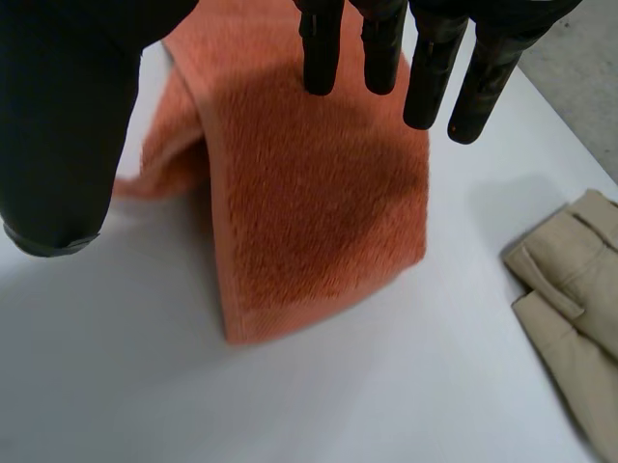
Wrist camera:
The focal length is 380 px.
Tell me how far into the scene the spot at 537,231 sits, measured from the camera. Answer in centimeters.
Roughly 25.6 cm from the viewpoint.
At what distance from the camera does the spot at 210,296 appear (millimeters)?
Depth: 158 mm.
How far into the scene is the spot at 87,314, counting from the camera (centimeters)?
The camera is 13.4 cm from the spot at 87,314.
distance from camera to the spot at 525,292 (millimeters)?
Its depth is about 278 mm.
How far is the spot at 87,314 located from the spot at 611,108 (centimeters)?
Somewhere around 70.2 cm.
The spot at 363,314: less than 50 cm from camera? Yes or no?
yes
